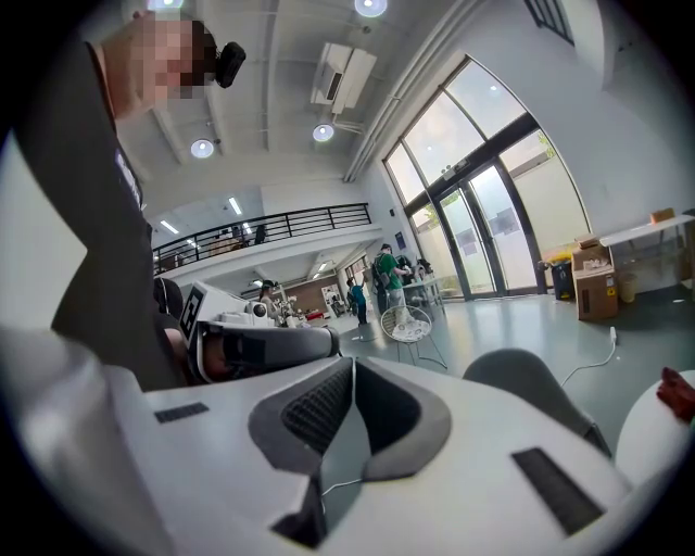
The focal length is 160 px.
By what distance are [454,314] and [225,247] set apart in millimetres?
5689

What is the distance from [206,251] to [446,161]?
6.21 m

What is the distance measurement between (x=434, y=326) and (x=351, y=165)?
5.05 m

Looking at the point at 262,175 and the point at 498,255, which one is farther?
the point at 262,175

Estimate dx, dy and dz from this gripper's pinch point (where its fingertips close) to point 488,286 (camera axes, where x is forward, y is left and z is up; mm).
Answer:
(2635, -2732, -136)

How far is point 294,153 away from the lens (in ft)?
14.67

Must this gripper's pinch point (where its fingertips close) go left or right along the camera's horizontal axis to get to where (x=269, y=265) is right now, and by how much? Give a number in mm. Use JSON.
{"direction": "left", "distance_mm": 2341}

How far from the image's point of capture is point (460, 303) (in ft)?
10.80

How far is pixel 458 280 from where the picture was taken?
3.35 meters

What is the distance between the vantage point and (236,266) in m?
3.64

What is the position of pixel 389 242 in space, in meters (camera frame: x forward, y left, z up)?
(4.691, -1.080, 1.002)

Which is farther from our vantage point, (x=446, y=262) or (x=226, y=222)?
(x=226, y=222)

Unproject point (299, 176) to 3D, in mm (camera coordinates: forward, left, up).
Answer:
(4564, 1685, 3169)

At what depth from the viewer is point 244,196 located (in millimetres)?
4414

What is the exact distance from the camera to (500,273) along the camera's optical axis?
2.42m

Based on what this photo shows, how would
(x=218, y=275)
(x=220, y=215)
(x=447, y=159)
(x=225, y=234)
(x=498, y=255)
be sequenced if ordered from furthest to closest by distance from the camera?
1. (x=220, y=215)
2. (x=225, y=234)
3. (x=218, y=275)
4. (x=447, y=159)
5. (x=498, y=255)

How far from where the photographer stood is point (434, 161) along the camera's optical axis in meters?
3.04

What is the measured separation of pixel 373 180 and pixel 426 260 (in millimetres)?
2893

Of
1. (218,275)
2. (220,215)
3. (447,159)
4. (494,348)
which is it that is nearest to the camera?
(494,348)

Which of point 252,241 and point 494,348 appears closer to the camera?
point 494,348

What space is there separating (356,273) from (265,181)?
16.236ft

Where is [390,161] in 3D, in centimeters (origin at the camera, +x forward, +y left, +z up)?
(424.6, -113.1, 346.2)

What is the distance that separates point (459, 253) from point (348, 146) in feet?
15.98

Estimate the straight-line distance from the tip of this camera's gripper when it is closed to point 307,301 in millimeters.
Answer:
8182

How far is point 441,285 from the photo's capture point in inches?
151.35

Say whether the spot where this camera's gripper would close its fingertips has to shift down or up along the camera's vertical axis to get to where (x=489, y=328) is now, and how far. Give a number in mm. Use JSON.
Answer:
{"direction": "down", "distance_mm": 658}

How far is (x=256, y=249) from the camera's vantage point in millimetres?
3774
